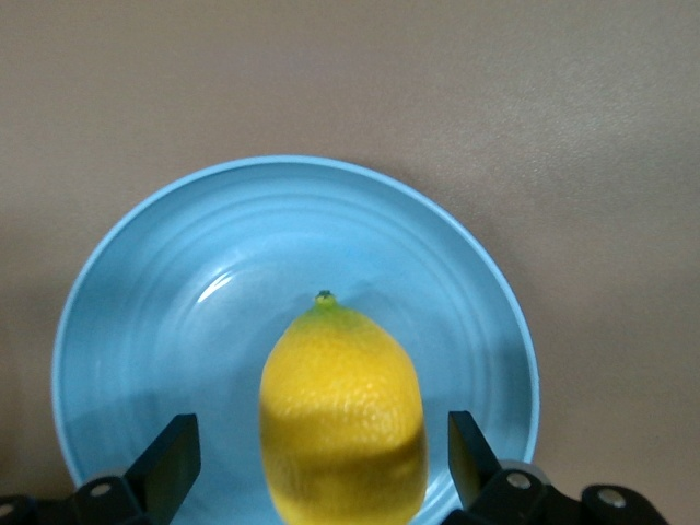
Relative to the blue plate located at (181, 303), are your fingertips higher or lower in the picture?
Lower.

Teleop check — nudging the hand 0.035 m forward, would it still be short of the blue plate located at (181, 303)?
No.

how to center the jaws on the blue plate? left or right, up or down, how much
Left: 0.063 m, then up: 0.041 m.

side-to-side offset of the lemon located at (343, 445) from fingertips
Right: 0.008 m.

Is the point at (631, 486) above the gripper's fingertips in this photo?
No.

